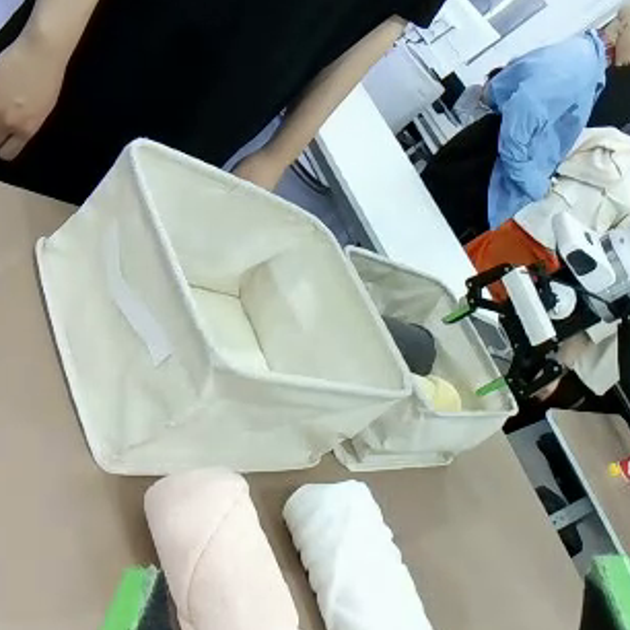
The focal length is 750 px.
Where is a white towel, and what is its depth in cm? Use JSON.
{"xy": [369, 598], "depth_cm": 57.9}
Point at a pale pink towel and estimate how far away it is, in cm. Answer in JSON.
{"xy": [241, 620], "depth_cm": 45.3}
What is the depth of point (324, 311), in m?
0.74
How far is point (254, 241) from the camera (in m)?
0.72
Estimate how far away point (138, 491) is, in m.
0.53
